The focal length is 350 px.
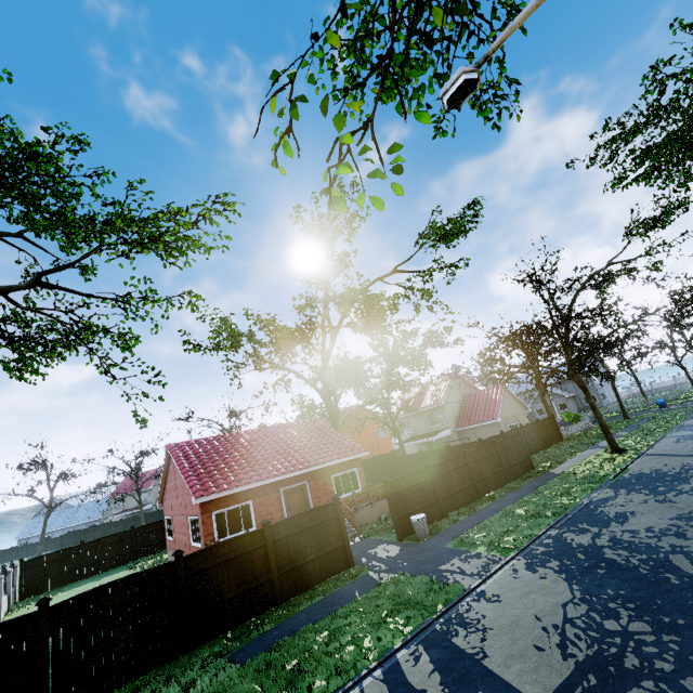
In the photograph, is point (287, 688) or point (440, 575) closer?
point (287, 688)

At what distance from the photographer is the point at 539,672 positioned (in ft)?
19.5

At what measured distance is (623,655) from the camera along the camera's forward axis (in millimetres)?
5848

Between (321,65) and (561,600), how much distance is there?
1338 centimetres

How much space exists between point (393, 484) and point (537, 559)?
6.41 m

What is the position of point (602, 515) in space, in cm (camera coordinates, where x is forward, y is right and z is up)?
(1222, 903, -598)

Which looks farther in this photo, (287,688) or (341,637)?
(341,637)

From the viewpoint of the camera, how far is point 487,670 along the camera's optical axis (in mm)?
6312

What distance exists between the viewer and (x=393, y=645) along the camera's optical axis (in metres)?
7.83

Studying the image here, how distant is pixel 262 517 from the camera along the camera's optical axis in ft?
58.7

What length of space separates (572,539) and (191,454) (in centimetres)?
1835

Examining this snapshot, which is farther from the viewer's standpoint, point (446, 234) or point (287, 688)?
point (446, 234)

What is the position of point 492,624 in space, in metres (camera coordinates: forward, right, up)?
(7.66, 3.22, -6.14)

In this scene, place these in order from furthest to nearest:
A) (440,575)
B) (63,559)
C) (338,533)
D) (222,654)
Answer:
1. (63,559)
2. (338,533)
3. (440,575)
4. (222,654)

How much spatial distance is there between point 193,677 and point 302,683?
305cm

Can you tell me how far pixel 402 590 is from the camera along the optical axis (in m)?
10.1

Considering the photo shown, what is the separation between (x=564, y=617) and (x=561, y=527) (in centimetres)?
581

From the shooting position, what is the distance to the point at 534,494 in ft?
55.5

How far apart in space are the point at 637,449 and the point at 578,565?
1677 cm

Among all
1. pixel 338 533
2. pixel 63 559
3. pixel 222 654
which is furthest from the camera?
pixel 63 559

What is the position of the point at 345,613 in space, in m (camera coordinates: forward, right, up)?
(9.54, -0.01, -7.35)

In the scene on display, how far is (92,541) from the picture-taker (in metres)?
26.2

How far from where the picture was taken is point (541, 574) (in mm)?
9258
